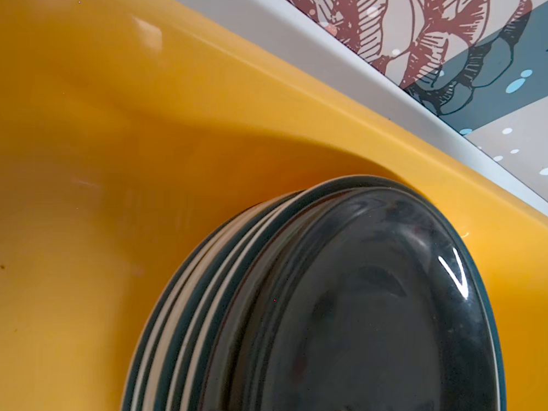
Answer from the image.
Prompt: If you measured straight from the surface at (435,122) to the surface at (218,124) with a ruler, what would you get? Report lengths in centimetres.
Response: 22.8

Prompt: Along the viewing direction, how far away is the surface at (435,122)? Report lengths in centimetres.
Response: 30.4

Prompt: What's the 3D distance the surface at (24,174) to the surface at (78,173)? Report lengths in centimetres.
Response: 1.7

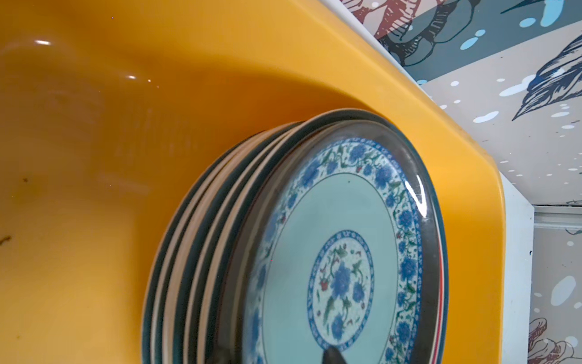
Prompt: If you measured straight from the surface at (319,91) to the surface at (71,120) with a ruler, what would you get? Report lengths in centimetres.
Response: 10.4

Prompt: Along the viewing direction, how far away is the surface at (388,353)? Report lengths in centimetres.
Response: 17.4

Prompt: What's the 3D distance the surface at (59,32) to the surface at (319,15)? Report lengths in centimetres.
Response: 9.1

